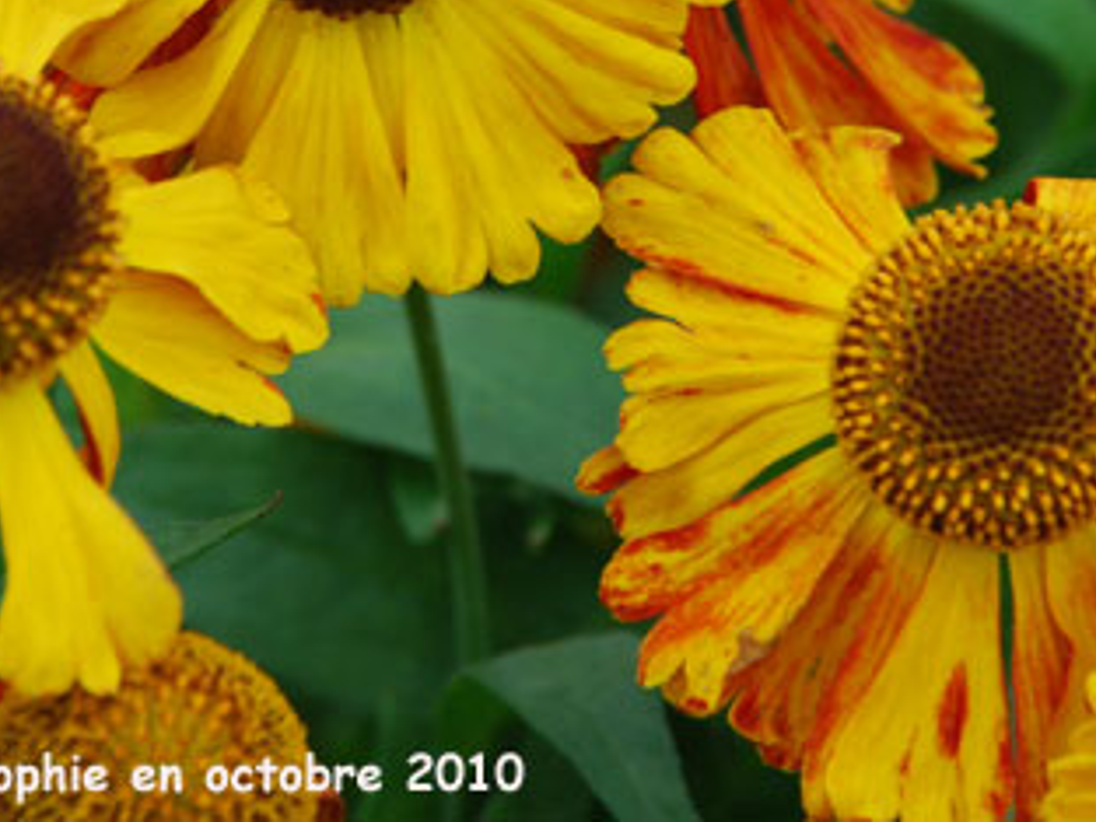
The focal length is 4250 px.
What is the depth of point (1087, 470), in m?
0.258
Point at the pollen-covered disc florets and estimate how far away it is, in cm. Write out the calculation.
Location: (999, 376)
Opposite edges: (978, 543), (1024, 204)
Apparent size = sqrt((1024 - 978)^2 + (543 - 204)^2) = 342 px
Real size ≈ 2.1 cm
Depth = focal length * real size / apparent size = 4250 * 2.1 / 342 = 26.1 cm
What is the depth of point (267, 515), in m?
0.312
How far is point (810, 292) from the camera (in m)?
0.263
